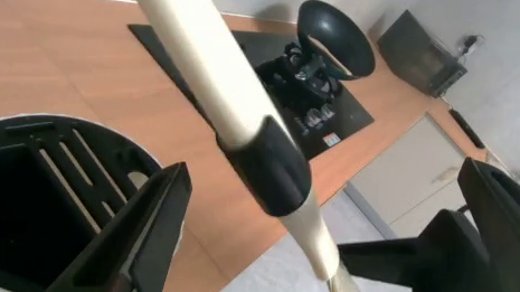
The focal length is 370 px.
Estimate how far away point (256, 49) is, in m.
0.967
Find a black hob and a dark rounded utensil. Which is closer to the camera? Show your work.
Black hob: pixel (321, 119), depth ~ 93.1 cm
Dark rounded utensil: pixel (331, 35), depth ~ 112.2 cm
Depths: 93.1 < 112.2
Closer: black hob
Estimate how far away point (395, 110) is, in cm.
142.7
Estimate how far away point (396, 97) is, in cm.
152.5
